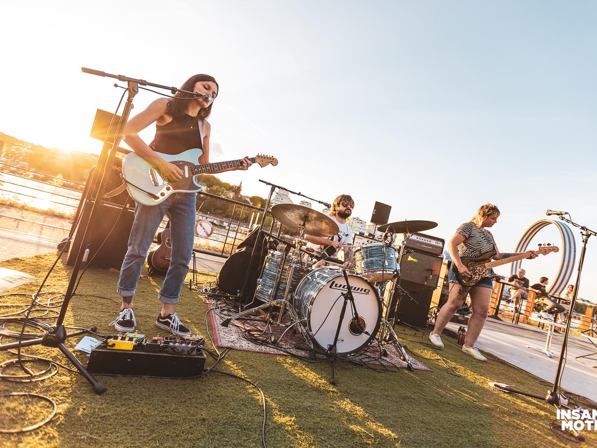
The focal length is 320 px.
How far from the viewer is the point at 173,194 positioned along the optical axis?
2.60 m

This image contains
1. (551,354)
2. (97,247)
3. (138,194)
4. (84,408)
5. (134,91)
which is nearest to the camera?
(84,408)

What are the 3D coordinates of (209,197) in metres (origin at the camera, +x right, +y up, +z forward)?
(-1.45, 0.43, 5.31)

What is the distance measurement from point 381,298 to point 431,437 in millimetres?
1438

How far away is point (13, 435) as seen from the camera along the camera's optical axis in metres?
1.25

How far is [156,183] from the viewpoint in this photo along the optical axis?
97.0 inches

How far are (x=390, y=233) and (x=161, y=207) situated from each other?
252cm

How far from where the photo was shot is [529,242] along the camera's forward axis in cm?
804

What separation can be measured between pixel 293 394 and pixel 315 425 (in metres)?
0.35

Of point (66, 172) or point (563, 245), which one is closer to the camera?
point (563, 245)

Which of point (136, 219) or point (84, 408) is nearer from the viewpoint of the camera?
point (84, 408)

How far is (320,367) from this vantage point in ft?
9.39

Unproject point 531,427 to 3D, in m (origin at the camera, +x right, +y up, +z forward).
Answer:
(1.84, -1.60, 2.49)

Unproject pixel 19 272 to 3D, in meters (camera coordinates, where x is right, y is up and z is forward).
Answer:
(-2.85, -0.49, 3.34)

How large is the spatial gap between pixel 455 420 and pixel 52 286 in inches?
148

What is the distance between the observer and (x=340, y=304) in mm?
3135

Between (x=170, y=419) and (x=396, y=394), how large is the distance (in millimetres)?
1790

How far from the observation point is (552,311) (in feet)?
29.4

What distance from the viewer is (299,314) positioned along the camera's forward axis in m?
3.29

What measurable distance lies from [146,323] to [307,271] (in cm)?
167

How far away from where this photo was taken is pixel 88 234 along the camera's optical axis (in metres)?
1.75

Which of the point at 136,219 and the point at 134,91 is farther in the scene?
the point at 136,219

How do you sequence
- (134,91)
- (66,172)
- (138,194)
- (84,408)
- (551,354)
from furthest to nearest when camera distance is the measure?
(66,172) → (551,354) → (138,194) → (134,91) → (84,408)
